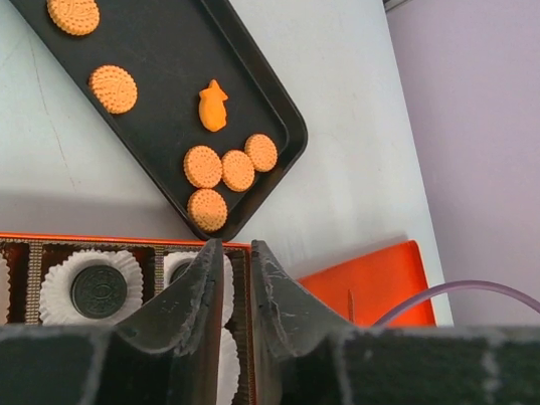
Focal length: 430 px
### What's the camera depth reading for the black tray at x=155, y=54?
a) 27.5 centimeters b) 46.3 centimeters
b) 46.3 centimeters

### What's the z-distance of the spot at x=508, y=42 from the camera?
a) 76.2 centimeters b) 35.5 centimeters
a) 76.2 centimeters

### Where along the depth axis is the spot at x=417, y=92, counting from the camera?
a) 48.6 centimeters b) 88.4 centimeters
b) 88.4 centimeters

### farther from camera: the spot at x=54, y=199 than the spot at x=432, y=100?
a) No b) Yes
a) No

### Find the distance between the spot at x=491, y=163 and the camera.
a) 80.4 centimeters b) 173.6 centimeters
a) 80.4 centimeters

### So is the spot at x=314, y=124 further from the camera than 100 centimeters, would you say?
a) Yes b) No
b) No

### dist the spot at x=54, y=199 to the black tray at x=155, y=54?
a) 41.8 centimeters b) 19.7 centimeters
b) 19.7 centimeters

